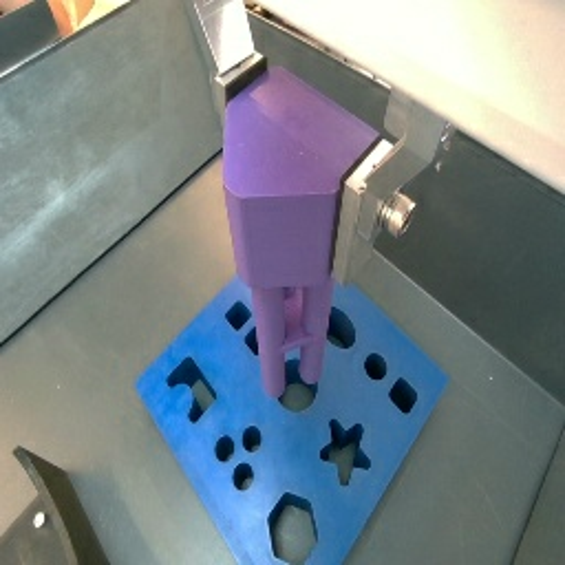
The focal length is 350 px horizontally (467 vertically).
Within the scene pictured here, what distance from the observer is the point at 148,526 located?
343 millimetres

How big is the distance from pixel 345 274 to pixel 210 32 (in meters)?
0.08

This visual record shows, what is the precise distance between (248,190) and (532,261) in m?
0.34

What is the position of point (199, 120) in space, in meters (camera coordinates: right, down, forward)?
(-0.125, -0.199, 0.561)

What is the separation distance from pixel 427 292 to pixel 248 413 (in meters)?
0.26

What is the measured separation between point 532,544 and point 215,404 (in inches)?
11.97

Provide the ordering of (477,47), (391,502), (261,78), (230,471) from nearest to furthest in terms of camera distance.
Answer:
(477,47) → (261,78) → (230,471) → (391,502)

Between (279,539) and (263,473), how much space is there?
0.06 meters

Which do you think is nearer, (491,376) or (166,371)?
(166,371)

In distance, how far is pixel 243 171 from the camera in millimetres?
112

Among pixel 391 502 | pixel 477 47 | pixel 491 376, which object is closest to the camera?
pixel 477 47

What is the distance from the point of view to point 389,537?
32.7cm

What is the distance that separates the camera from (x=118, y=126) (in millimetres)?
491

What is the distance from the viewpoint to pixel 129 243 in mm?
504

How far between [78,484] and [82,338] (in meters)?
0.14

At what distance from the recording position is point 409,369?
0.35 meters

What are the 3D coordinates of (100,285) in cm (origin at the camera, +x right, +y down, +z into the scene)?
(-24.4, 0.4, 47.5)

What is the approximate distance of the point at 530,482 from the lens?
34.1 cm

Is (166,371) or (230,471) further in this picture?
(166,371)

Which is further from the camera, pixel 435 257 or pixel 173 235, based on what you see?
pixel 173 235

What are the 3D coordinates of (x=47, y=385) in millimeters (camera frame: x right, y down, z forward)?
(-277, 94, 414)

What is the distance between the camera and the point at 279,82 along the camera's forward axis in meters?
0.13

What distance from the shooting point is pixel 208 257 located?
48.6cm
